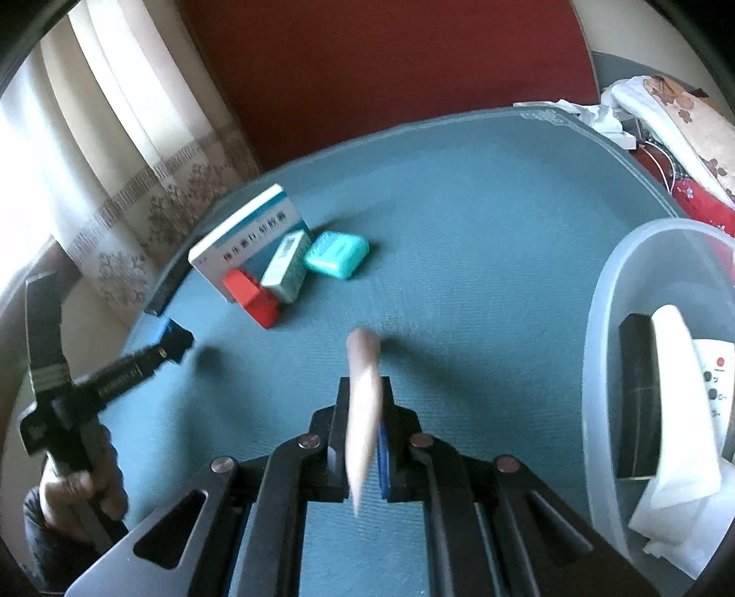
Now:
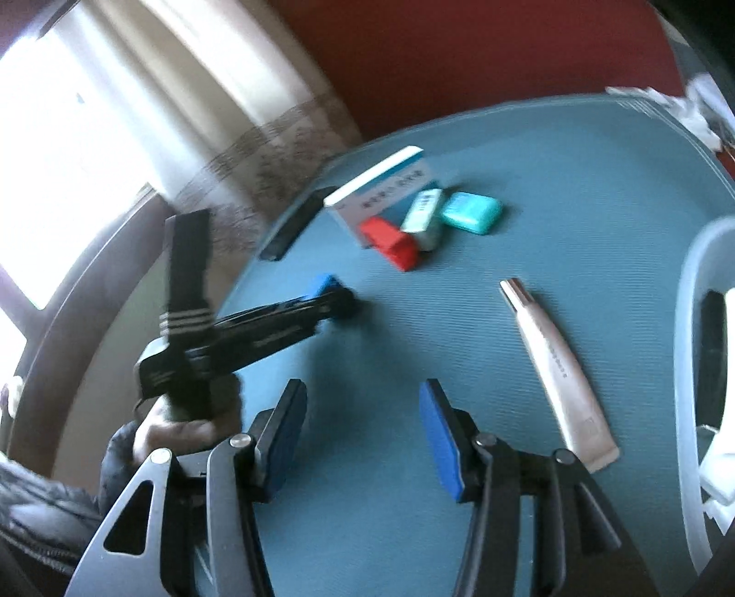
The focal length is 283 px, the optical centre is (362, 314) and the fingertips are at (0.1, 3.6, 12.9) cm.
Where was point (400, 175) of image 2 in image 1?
[261, 219]
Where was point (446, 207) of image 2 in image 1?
[310, 251]
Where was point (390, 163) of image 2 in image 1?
[250, 208]
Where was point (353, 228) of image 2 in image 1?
[216, 282]
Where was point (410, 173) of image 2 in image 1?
[273, 216]
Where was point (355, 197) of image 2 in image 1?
[215, 249]
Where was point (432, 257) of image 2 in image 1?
[292, 310]
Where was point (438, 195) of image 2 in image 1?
[300, 239]
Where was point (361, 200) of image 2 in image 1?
[222, 251]
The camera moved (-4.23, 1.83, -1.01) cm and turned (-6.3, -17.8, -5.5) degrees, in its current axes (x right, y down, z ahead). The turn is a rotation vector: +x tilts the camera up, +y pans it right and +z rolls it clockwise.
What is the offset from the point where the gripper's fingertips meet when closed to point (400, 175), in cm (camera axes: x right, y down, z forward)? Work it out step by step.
In image 1: (261, 219)
Lens distortion: too large to triangulate
Depth ~ 23.3 cm
Right of the camera ~ 3.4 cm
Down from the camera ~ -12.6 cm
From the fingertips = (right, down, depth) - fingertips = (3.4, -12.6, 23.3) - (0.1, 3.6, 12.9) = (3.3, -16.2, 10.4) cm
Would the fingertips close on that exact spot? no
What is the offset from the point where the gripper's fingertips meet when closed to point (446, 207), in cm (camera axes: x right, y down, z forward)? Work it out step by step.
In image 1: (310, 251)
Lens distortion: too large to triangulate
Depth ~ 23.8 cm
Right of the camera ~ 7.7 cm
Down from the camera ~ -9.8 cm
From the fingertips = (right, down, depth) - fingertips = (7.7, -9.8, 23.8) - (0.1, 3.6, 12.9) = (7.6, -13.4, 10.9) cm
Would the fingertips close on that exact spot? no
